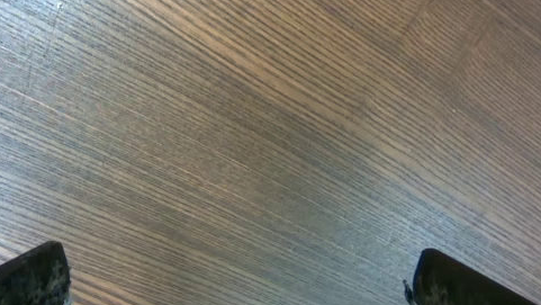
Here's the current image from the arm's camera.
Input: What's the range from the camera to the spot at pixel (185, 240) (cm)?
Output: approximately 18.4 centimeters
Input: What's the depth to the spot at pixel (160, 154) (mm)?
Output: approximately 173 millimeters
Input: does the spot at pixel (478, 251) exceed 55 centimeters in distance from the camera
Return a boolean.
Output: false
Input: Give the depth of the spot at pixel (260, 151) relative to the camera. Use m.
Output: approximately 0.185 meters
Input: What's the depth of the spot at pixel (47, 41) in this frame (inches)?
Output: approximately 5.9 inches
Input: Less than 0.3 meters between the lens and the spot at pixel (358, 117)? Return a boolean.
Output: true
